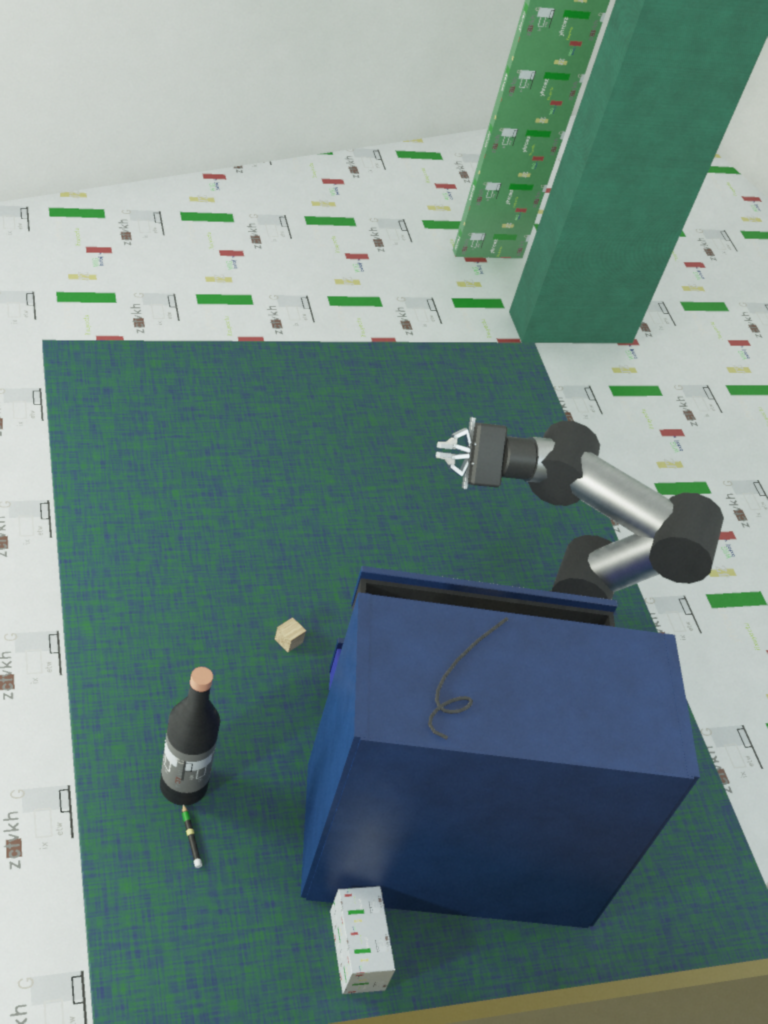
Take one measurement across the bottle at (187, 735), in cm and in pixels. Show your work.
True span ≈ 7.2 cm
Edges: (167, 732), (216, 740)
Apparent span = √((216 − 167)² + (740 − 732)²) = 50 px
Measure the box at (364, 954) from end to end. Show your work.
True span ≈ 14.5 cm
Edges: (354, 888), (370, 991)
Apparent span = √((370 − 354)² + (991 − 888)²) = 104 px
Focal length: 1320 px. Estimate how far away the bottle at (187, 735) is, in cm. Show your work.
Depth = focal length × true span ÷ apparent span = 1320 × 7.2 ÷ 50 = 190.1 cm
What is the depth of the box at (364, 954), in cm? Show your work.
Depth = focal length × true span ÷ apparent span = 1320 × 14.5 ÷ 104 = 184.0 cm
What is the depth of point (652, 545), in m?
2.173
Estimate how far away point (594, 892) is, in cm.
197.0
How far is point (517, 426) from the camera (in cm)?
281.2
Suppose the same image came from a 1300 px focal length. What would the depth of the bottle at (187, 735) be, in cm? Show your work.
Depth = focal length × true span ÷ apparent span = 1300 × 7.2 ÷ 50 = 187.2 cm
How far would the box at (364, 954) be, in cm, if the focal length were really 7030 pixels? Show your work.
Depth = focal length × true span ÷ apparent span = 7030 × 14.5 ÷ 104 = 980.1 cm
